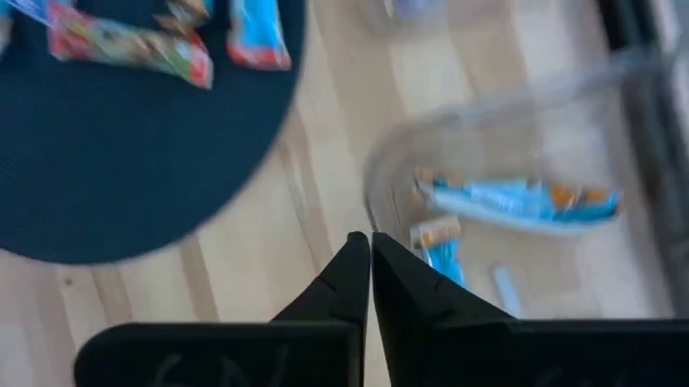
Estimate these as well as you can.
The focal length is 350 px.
Q1. Give the 3D distance separating the point at (x=298, y=306) and the point at (x=74, y=20). Give it in millimetres.
A1. 305 mm

Q2. Between the point at (x=404, y=309) and the point at (x=170, y=296), what's the distance (millimetres)?
A2. 256 mm

Q3. Is the point at (x=404, y=309) nearer the camera than the point at (x=170, y=296) is? Yes or no?
A3. Yes

